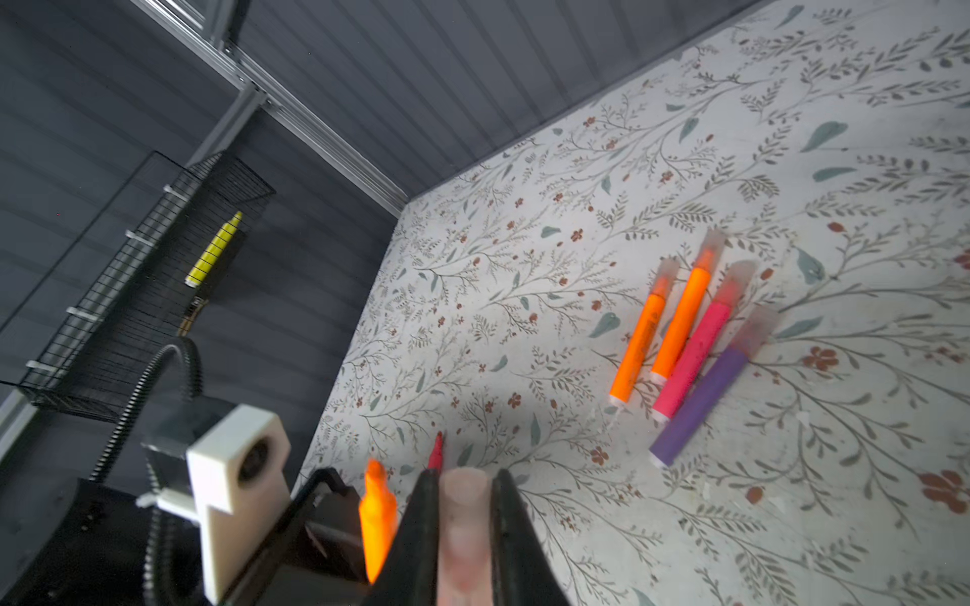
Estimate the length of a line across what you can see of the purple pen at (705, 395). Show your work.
Real span ~ 13.4 cm
Edges: (654, 463), (772, 308)
Span in pixels = sqrt((772 - 654)**2 + (463 - 308)**2) = 195 px
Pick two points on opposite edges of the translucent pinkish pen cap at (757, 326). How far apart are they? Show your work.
Real span ~ 3.7 cm
Edges: (741, 351), (771, 307)
Span in pixels = sqrt((771 - 741)**2 + (351 - 307)**2) = 53 px
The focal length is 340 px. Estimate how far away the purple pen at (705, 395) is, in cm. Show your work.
Distance = focal length * real span / span in pixels = 340 * 13.4 / 195 = 23.4 cm
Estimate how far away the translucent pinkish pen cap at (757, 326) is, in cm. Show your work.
Distance = focal length * real span / span in pixels = 340 * 3.7 / 53 = 23.7 cm
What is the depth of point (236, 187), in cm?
64.6
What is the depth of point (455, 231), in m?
0.629
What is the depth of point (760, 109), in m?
0.327
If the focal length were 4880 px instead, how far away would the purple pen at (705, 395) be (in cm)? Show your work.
Distance = focal length * real span / span in pixels = 4880 * 13.4 / 195 = 335.3 cm
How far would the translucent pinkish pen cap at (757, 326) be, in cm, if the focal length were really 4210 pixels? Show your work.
Distance = focal length * real span / span in pixels = 4210 * 3.7 / 53 = 293.9 cm
